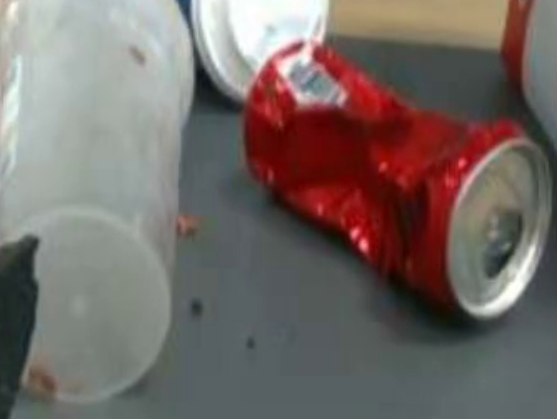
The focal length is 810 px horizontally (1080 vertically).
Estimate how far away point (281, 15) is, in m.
0.479
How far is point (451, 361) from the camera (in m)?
0.300
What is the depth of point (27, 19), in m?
0.318
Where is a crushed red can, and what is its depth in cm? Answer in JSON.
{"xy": [441, 201], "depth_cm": 29.9}
